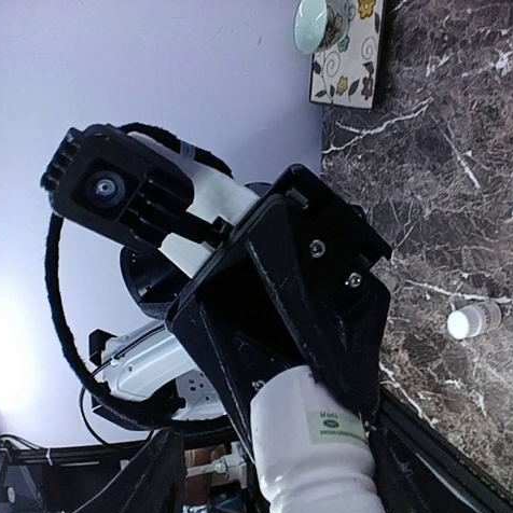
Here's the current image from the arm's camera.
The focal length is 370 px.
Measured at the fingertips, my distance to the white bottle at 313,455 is 23 mm.
